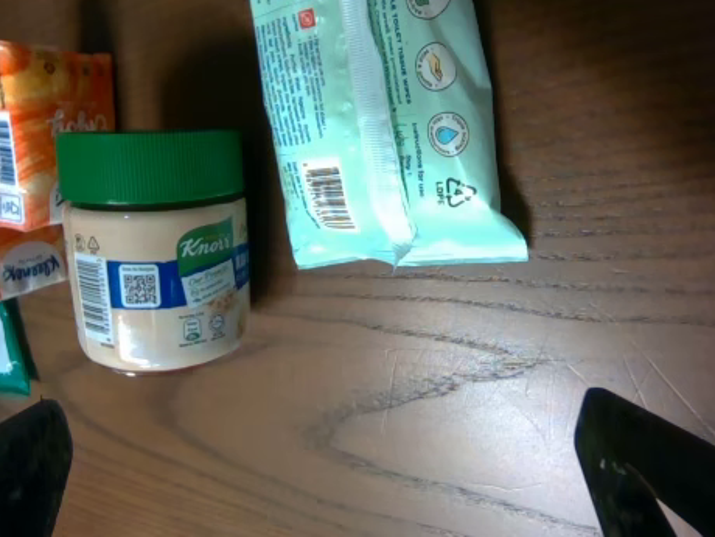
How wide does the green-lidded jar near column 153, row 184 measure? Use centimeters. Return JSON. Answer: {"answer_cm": 6.0}
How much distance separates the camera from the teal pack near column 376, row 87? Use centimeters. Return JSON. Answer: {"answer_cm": 15.0}
